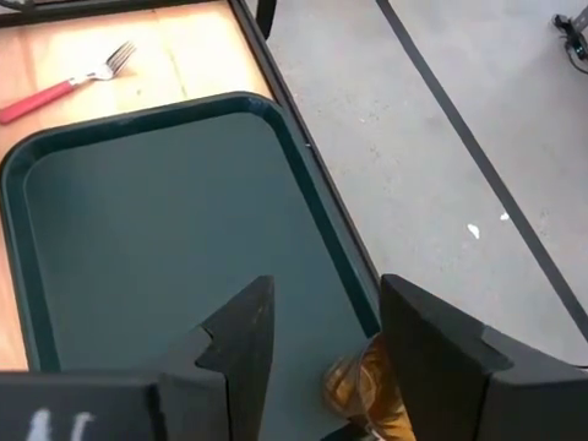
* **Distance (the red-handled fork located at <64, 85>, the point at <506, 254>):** 65.2 inches.
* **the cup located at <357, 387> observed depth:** 12.5 inches.
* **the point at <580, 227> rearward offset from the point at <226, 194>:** 50.3 inches.
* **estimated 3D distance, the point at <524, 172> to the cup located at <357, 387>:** 73.5 inches.
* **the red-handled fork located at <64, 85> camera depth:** 20.0 inches.
